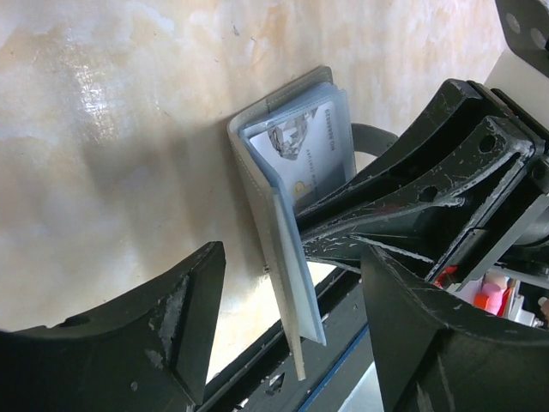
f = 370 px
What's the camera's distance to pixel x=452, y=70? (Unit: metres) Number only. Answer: 0.400
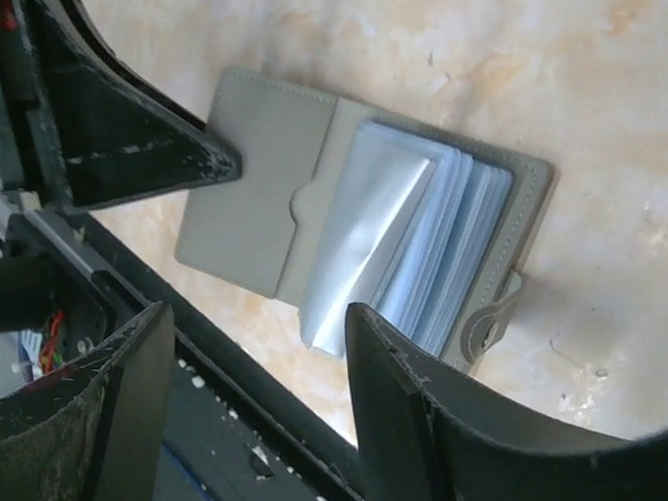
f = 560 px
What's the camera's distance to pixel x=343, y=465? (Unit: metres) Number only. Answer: 0.283
